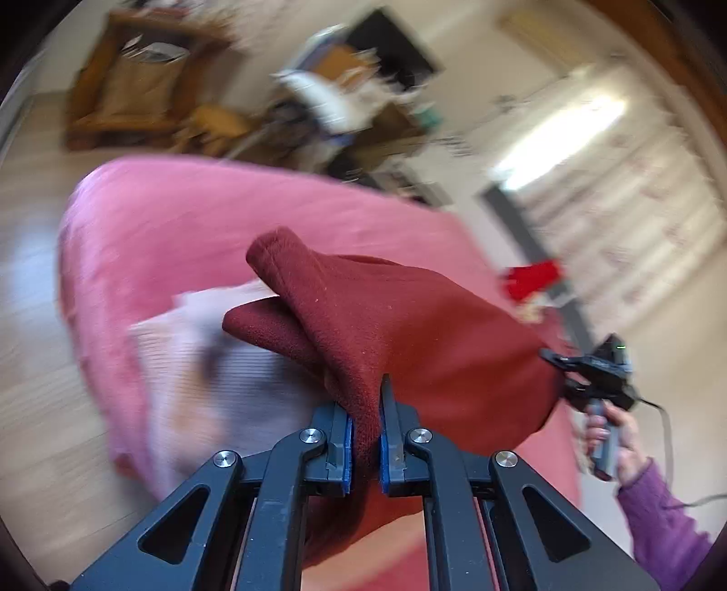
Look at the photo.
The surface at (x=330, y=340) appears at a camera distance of 4in.
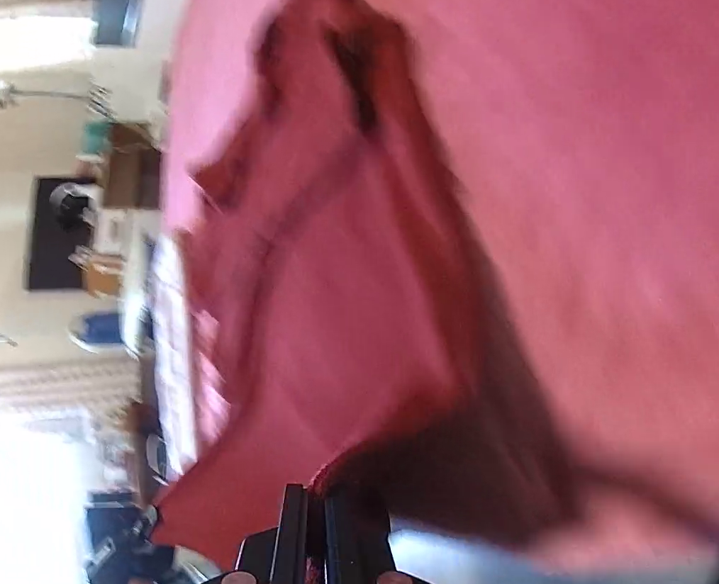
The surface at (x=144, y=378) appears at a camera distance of 79in.
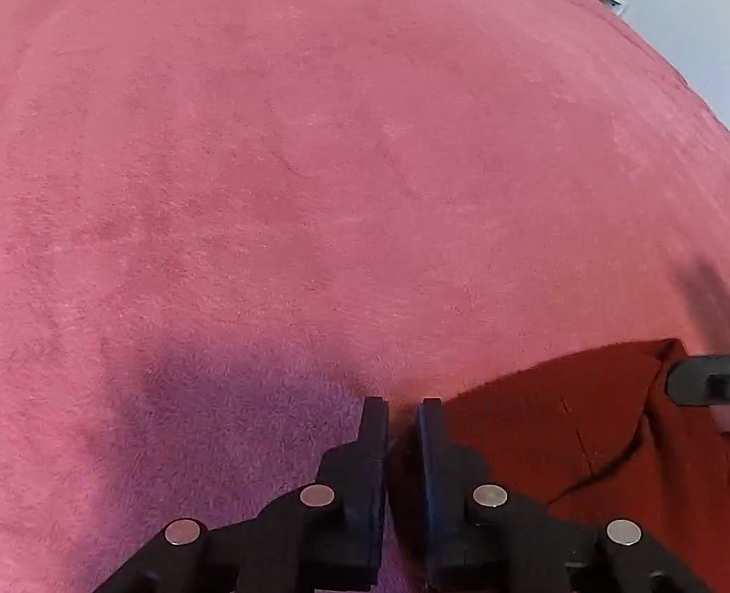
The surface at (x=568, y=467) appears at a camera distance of 5in.
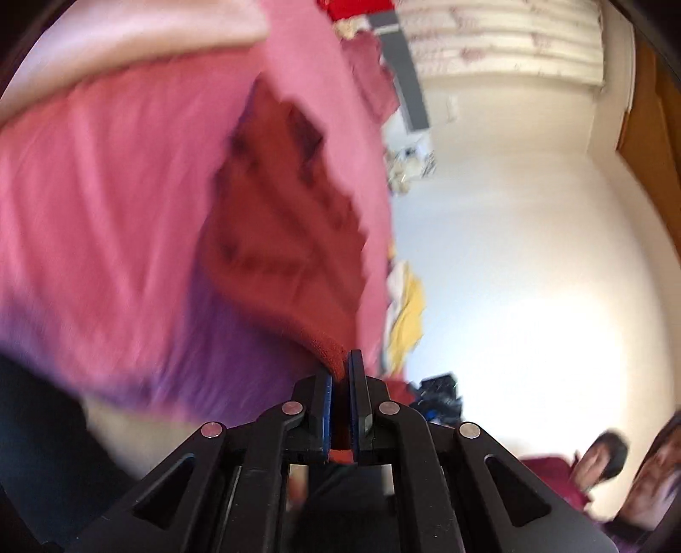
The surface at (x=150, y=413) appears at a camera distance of 5in.
